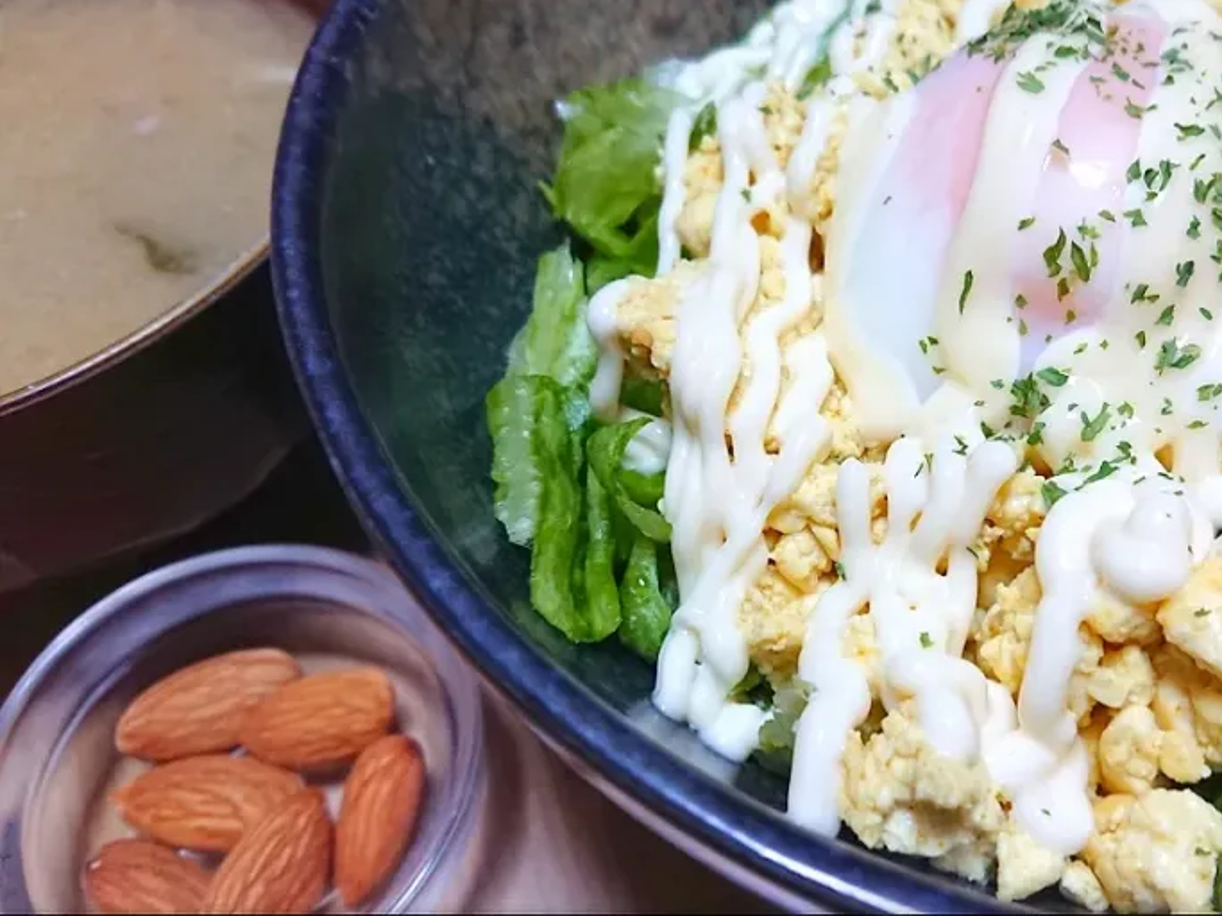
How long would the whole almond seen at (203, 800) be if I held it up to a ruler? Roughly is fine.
20mm.
